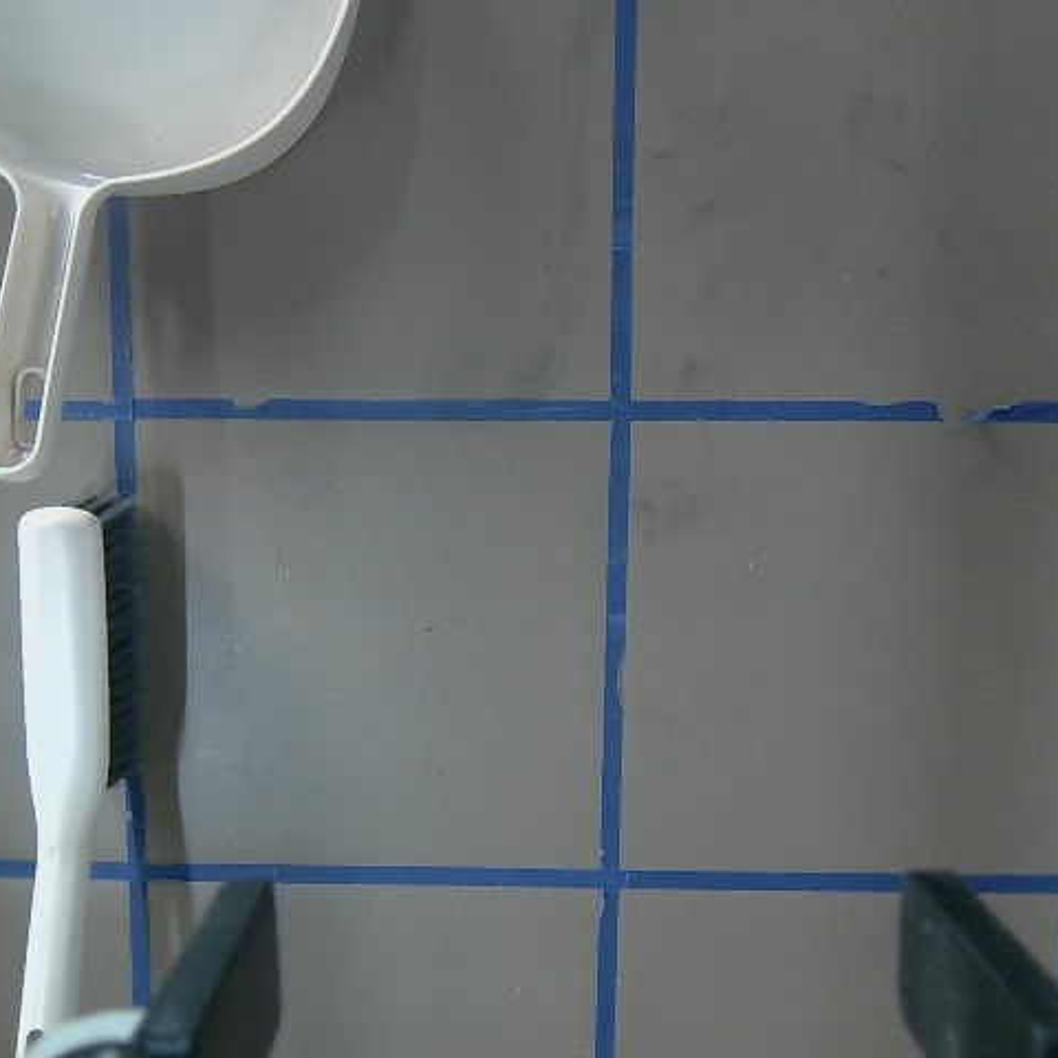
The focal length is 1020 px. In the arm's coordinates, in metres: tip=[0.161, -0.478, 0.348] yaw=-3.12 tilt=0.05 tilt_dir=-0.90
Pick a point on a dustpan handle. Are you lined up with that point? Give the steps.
Dustpan handle: pixel (45, 276)
Going straight down, the gripper lands at: (557, 609)
Gap right in the picture ≈ -0.225 m
Gap up in the picture ≈ 0.159 m
Picture right, in the arm's axes = (cos(yaw), sin(yaw)) = (cos(-3.12), sin(-3.12)) = (-1.000, -0.022)
Picture up, in the arm's axes = (-sin(yaw), cos(yaw)) = (0.022, -1.000)
Move = gap right * picture right + gap up * picture up = -0.225 * (-1.000, -0.022) + 0.159 * (0.022, -1.000) = (0.228, -0.154) m
New position = tip + move = (0.161, -0.478) + (0.228, -0.154) = (0.389, -0.632) m
Length of the move = sqrt(0.228^2 + (-0.154)^2) = 0.275 m
Lined up (within 0.02 m)? 0.275 >= 0.02, so no
